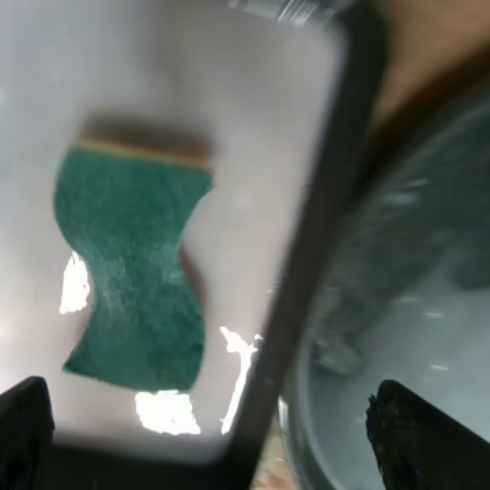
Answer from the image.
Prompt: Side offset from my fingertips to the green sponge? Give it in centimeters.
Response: 3.5 centimetres to the left

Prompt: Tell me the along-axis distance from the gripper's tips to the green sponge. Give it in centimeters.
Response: 11.2 centimetres

